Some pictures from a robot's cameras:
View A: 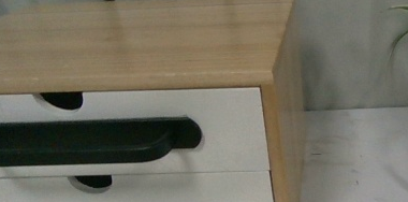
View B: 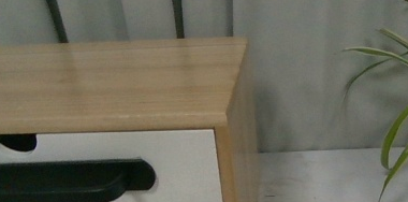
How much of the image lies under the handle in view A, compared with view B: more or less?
more

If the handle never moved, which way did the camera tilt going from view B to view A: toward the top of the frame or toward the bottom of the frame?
toward the bottom of the frame

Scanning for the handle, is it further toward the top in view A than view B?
yes

